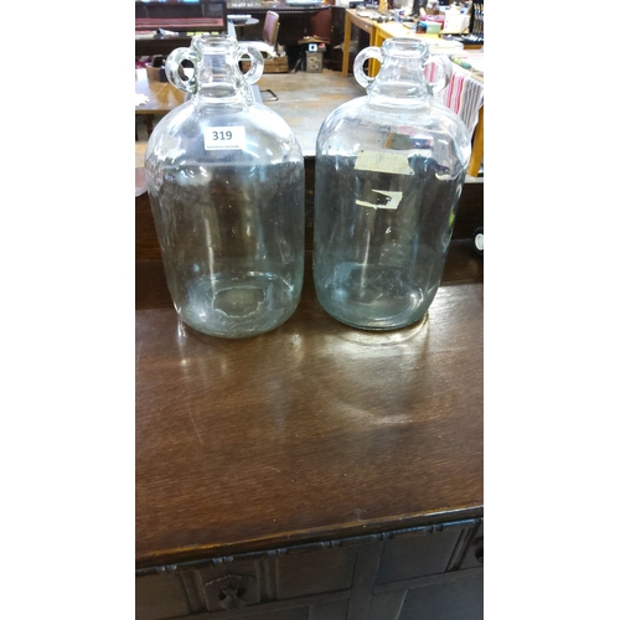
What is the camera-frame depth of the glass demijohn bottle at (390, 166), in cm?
68.2
